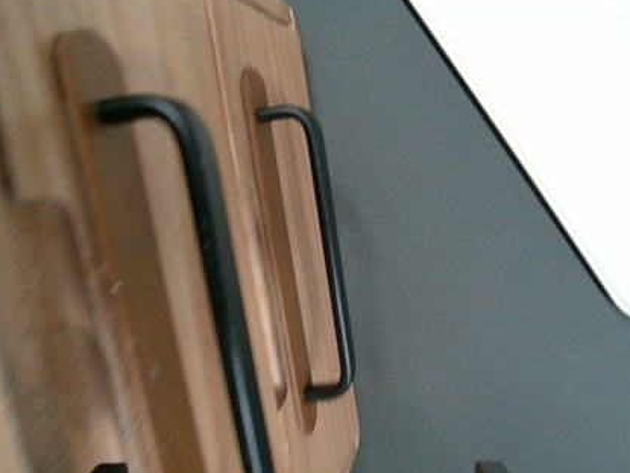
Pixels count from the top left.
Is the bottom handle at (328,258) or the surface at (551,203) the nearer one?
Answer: The bottom handle at (328,258).
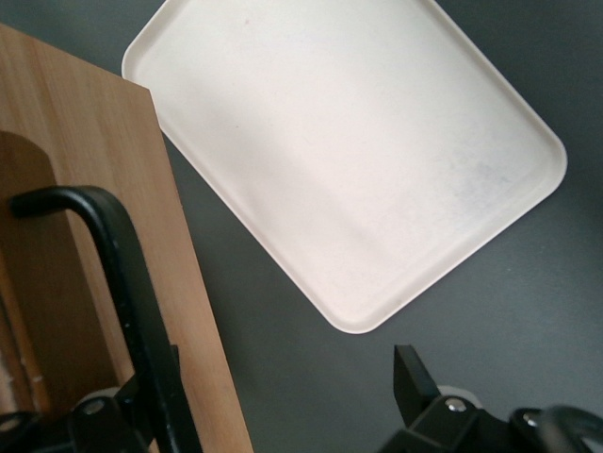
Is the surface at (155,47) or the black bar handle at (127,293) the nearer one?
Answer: The black bar handle at (127,293).
